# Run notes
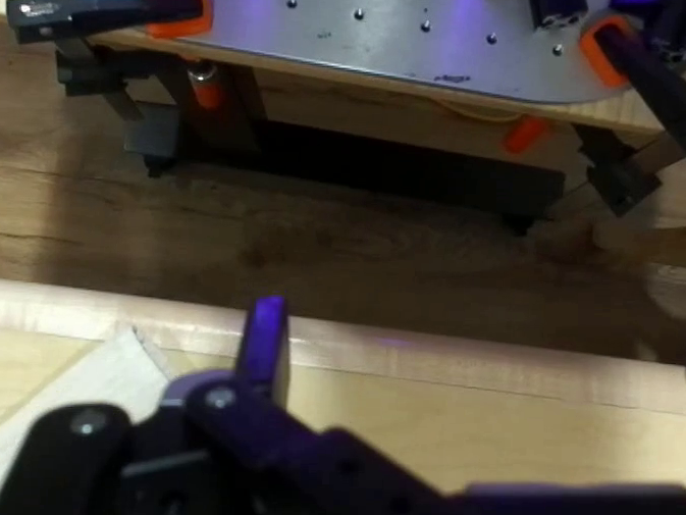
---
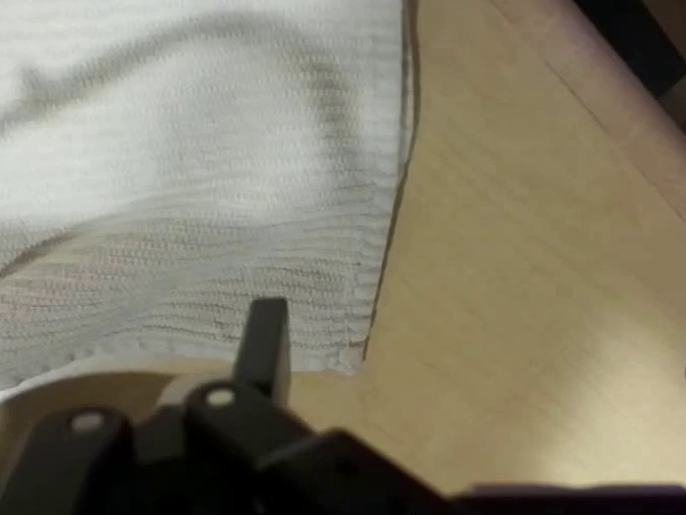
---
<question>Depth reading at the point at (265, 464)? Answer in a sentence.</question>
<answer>The point at (265, 464) sits 3.7 inches from the camera.</answer>
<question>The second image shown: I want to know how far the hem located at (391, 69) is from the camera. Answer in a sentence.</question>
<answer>From the look of it, the hem located at (391, 69) is 10.9 inches from the camera.</answer>
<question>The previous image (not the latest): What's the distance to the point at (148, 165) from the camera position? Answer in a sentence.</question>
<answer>The distance between the lens and the point at (148, 165) is 47.2 inches.</answer>
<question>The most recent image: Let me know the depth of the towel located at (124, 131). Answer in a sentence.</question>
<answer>The towel located at (124, 131) lies at roughly 10.9 inches from the camera.</answer>
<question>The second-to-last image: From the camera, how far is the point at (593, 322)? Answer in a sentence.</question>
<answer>The point at (593, 322) lies at roughly 49.0 inches from the camera.</answer>
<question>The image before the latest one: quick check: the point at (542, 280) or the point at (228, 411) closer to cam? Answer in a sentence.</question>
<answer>Measured from the camera, the closer of the point at (542, 280) and the point at (228, 411) is the point at (228, 411).</answer>
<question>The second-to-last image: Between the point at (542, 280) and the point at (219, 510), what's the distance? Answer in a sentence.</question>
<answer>The point at (219, 510) lies at a distance from the point at (542, 280) of about 46.6 inches.</answer>
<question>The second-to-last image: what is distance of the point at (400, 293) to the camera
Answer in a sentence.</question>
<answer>Measured from the camera, the point at (400, 293) is 48.8 inches away.</answer>
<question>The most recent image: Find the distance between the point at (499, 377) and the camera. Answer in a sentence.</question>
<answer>Looking through the camera, the point at (499, 377) is about 12.8 inches away.</answer>
